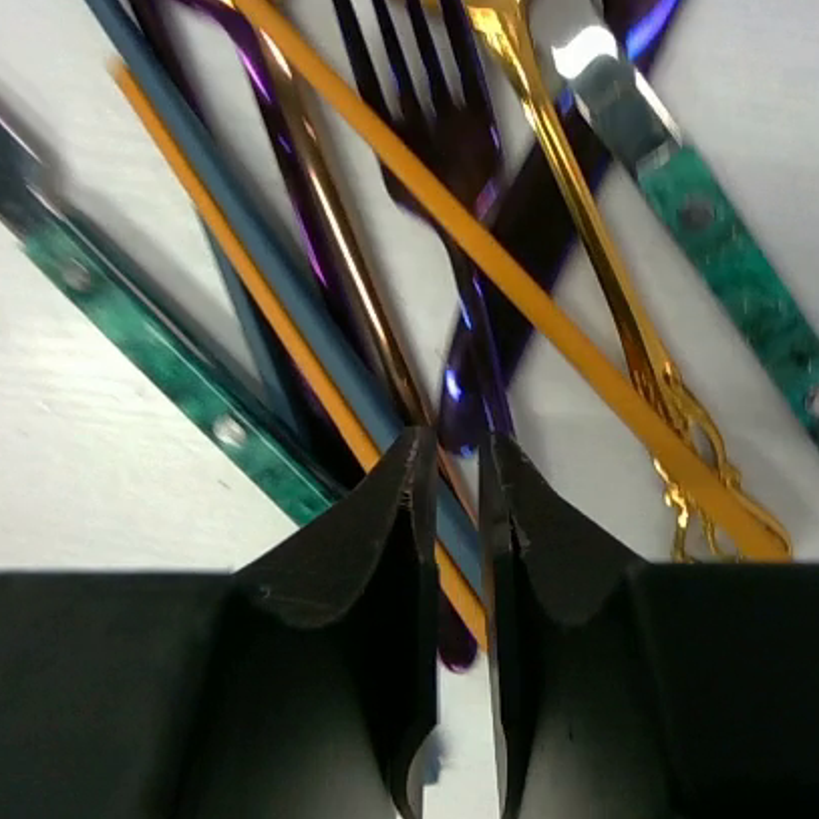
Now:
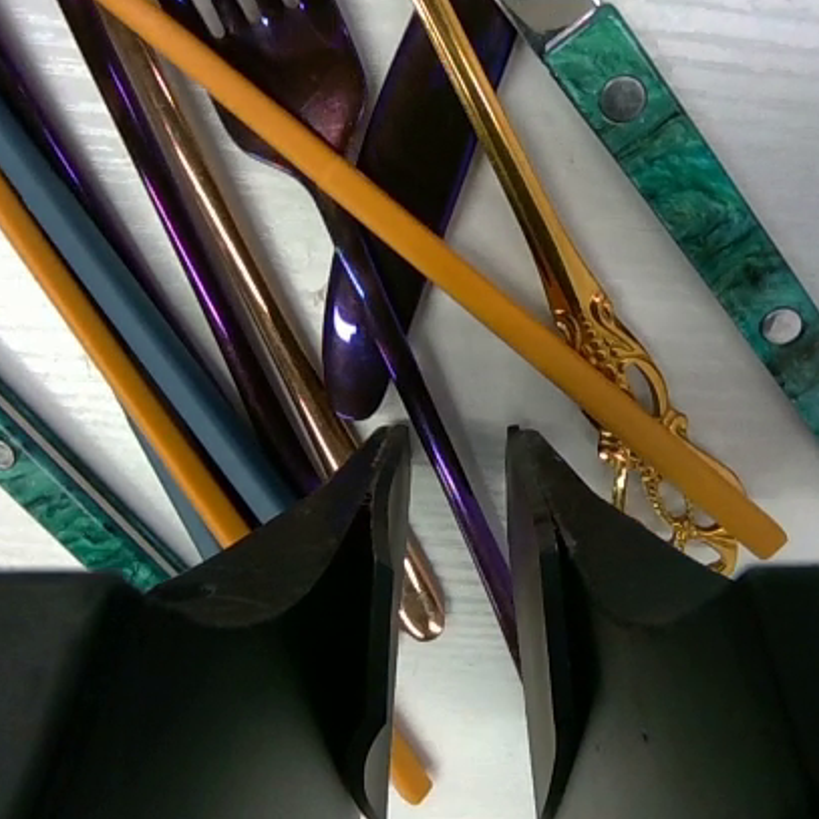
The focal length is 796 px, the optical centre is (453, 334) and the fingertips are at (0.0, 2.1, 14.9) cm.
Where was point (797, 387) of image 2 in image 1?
out of view
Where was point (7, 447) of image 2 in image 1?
[238, 426]
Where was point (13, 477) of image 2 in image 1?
[242, 452]
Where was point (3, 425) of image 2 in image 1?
[234, 407]
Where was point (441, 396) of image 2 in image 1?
[533, 447]
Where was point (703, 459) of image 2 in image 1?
[748, 507]
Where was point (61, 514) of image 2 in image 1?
[284, 484]
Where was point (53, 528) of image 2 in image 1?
[276, 496]
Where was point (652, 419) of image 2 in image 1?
[710, 471]
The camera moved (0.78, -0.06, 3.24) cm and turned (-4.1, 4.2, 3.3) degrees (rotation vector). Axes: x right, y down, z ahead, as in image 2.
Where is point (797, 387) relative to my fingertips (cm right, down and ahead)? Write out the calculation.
Same point in image 1: out of view, so can't triangulate
Depth ≈ 13.4 cm
Right of the camera = (x - centre x) × depth / focal length = (797 - 453) × 13.4 / 796 = 5.8 cm
Down from the camera = (y - centre y) × depth / focal length = (387 - 334) × 13.4 / 796 = 0.9 cm
Offset = (right, down, depth) - fingertips = (5.8, 0.9, 13.4) - (0.0, 2.1, 14.9) = (5.8, -1.2, -1.5) cm
Between the fingers? no
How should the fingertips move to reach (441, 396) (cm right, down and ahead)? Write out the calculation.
Same point in image 1: (533, 447)
Lens distortion: small
Corrected for the turn = (533, 447) rotated by (4.1, -4.2, -3.3) degrees = (479, 386)
Parallax in x = 479 - 441 = 38 px
Pixels from centre = 479 - 453 = 26 px
Depth = (focal length × move right - pixels from centre × move ahead) / parallax = (796 × 0.78 - 26 × 3.24) / 38 = (620.88 - 84.24) / 38 = 536.64 / 38 = 14.1 cm
Right of the camera = (x - centre x) × depth / focal length = (441 - 453) × 14.1 / 796 = -0.2 cm
Down from the camera = (y - centre y) × depth / focal length = (396 - 334) × 14.1 / 796 = 1.1 cm
Offset = (right, down, depth) - fingertips = (-0.2, 1.1, 14.1) - (0.0, 2.1, 14.9) = (-0.2, -1.0, -0.8) cm
Between the fingers? maybe
